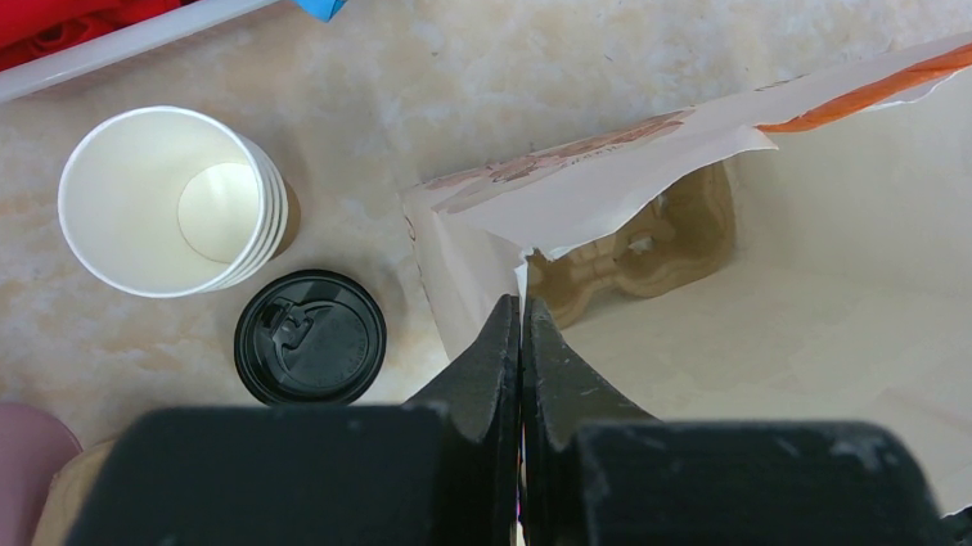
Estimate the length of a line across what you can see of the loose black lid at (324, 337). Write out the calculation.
Physical size ≈ 9.2 cm
Opposite edges: (234, 337), (385, 337)
Apparent size = 385 - 234 = 151 px
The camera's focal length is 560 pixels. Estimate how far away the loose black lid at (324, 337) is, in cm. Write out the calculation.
Distance from the camera = focal length * physical size / apparent size = 560 * 9.2 / 151 = 34.1 cm
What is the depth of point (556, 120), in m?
0.41
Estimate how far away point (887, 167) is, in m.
0.25
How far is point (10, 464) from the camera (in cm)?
31.4
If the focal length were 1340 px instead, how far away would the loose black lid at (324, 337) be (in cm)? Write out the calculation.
Distance from the camera = focal length * physical size / apparent size = 1340 * 9.2 / 151 = 81.6 cm
